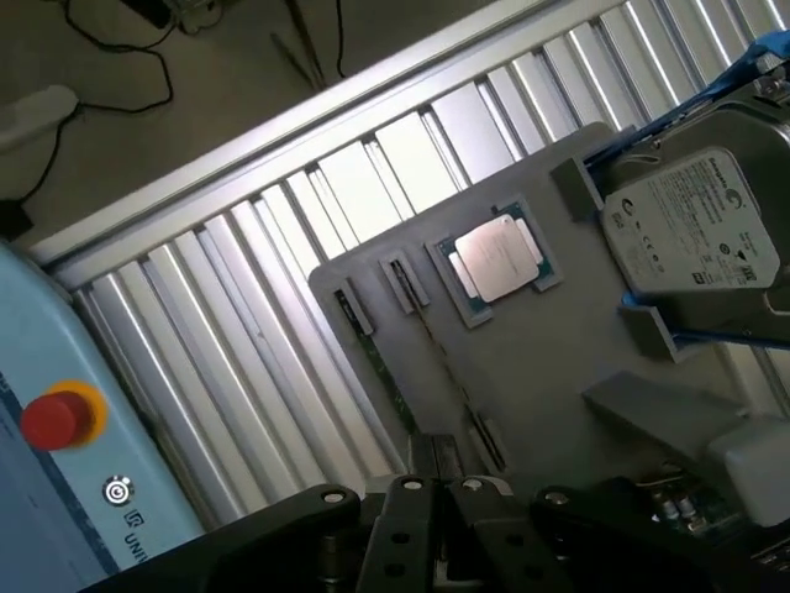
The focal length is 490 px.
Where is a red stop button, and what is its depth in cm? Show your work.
Location: (56, 420)
Edges: (49, 394), (63, 448)
Apparent size = √((63 - 49)² + (448 - 394)²) = 56 px
True size ≈ 2.8 cm
Depth = focal length · true size / apparent size = 490 · 2.8 / 56 = 24.5 cm
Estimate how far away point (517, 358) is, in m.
0.296
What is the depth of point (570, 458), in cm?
29.8
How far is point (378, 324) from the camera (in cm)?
29.6
